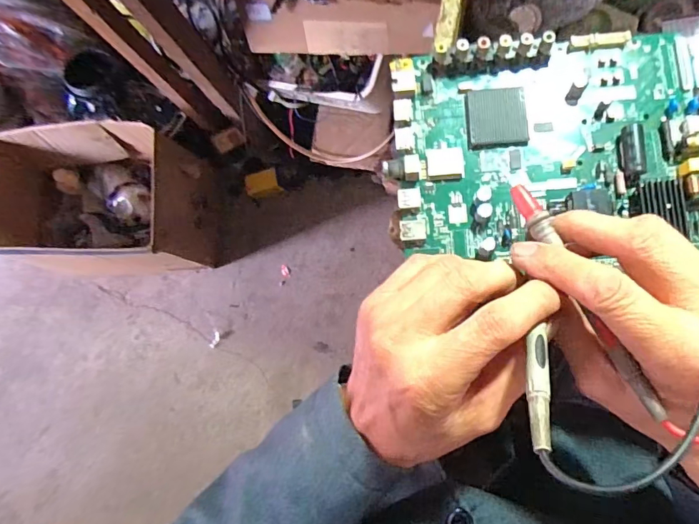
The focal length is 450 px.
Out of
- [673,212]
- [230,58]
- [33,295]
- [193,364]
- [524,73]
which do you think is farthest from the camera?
[33,295]

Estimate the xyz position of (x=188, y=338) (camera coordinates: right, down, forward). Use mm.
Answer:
(-369, 179, 1099)

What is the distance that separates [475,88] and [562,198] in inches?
3.79

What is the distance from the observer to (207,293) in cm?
110.4

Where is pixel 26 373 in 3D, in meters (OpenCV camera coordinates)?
(-0.741, 0.257, 1.131)

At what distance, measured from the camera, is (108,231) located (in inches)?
42.66

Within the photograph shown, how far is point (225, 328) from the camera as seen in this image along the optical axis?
42.63 inches

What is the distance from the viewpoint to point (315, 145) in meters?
0.925

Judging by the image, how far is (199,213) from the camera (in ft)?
3.512

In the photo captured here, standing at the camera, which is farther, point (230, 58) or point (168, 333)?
point (168, 333)

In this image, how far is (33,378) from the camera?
112.5cm

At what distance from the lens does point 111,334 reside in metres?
1.139

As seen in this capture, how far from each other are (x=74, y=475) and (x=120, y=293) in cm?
40.9

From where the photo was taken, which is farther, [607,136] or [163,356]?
[163,356]

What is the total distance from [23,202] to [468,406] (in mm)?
1142

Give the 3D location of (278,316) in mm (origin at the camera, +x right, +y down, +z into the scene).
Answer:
(-162, 127, 1080)

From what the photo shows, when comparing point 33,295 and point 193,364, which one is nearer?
point 193,364

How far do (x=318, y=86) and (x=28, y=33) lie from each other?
75.1 cm

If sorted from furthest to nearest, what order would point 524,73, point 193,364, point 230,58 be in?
point 193,364
point 230,58
point 524,73

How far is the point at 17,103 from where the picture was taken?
4.028ft

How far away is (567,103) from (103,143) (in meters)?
1.006

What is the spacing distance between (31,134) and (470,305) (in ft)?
3.646

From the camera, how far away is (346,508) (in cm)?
25.8
